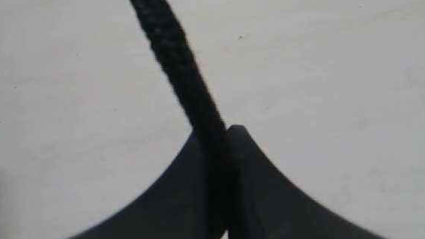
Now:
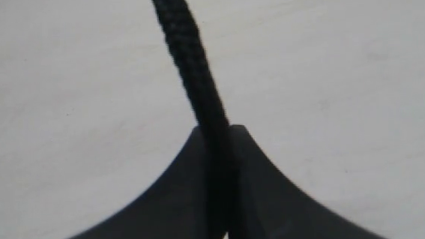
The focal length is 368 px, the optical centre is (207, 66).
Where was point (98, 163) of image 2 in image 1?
[141, 159]
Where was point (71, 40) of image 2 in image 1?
[119, 39]
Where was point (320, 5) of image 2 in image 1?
[363, 28]
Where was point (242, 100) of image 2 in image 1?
[281, 113]
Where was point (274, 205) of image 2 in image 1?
on the gripper
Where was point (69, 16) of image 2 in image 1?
[117, 16]
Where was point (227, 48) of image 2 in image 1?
[269, 61]
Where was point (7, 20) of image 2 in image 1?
[58, 14]
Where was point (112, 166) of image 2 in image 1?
[154, 163]
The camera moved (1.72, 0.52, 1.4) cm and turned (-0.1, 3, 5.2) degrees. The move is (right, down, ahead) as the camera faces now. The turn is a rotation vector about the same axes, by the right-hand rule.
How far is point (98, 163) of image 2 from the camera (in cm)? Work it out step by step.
Same point in image 1: (141, 159)
Lens distortion: small
Without the rotation = (141, 159) rotated by (0.1, -3, -5.2) degrees = (130, 166)
Parallax in x = 130 - 98 = 32 px
Pixels from centre = 130 - 207 = -77 px
Depth = (focal length × move right - pixels from centre × move ahead) / parallax = (368 × 1.72 - (-77) × 1.4) / 32 = (632.96 - (-107.8)) / 32 = 740.76 / 32 = 23.1 cm
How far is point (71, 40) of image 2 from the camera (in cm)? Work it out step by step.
Same point in image 1: (119, 39)
Lens distortion: small
Without the rotation = (119, 39) rotated by (0.1, -3, -5.2) degrees = (96, 47)
Parallax in x = 96 - 71 = 25 px
Pixels from centre = 96 - 207 = -111 px
Depth = (focal length × move right - pixels from centre × move ahead) / parallax = (368 × 1.72 - (-111) × 1.4) / 25 = (632.96 - (-155.4)) / 25 = 788.36 / 25 = 31.5 cm
